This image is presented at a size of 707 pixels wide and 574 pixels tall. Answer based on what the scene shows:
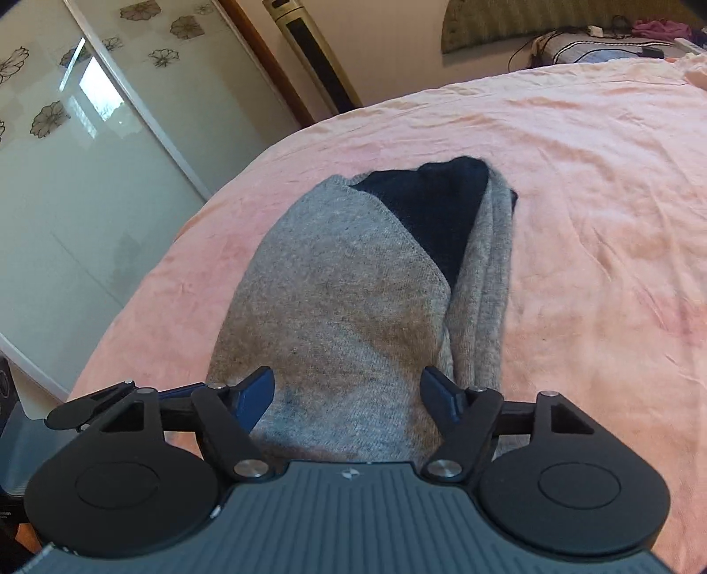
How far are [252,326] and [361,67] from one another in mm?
1392

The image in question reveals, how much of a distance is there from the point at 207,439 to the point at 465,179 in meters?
0.228

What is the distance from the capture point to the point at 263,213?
0.459m

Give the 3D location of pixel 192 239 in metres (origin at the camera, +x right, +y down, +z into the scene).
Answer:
(-0.289, -0.103, 0.551)

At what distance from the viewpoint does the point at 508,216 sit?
19.6 centimetres

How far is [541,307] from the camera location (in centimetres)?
16.1

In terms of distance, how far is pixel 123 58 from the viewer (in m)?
0.676

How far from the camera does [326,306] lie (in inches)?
7.84

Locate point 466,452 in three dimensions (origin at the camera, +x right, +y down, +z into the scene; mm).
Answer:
(25, 34, 62)

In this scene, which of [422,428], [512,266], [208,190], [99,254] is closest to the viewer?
[422,428]

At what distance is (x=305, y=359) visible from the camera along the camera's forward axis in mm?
186

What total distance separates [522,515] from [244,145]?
1370 millimetres

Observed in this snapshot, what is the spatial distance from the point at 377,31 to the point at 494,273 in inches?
53.78

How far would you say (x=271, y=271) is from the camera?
0.238 m

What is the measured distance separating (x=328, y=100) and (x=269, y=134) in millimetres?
313

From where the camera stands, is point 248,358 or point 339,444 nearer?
point 339,444

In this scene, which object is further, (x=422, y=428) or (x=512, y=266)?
(x=512, y=266)

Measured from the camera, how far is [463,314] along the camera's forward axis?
0.156 metres

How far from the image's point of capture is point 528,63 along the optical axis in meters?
0.853

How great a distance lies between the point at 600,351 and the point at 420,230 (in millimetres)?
133

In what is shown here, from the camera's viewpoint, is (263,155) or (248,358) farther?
(263,155)

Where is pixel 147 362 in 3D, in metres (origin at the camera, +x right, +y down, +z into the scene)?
(-0.239, 0.079, 0.331)

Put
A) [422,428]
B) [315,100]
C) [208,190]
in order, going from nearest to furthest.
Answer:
[422,428] < [208,190] < [315,100]
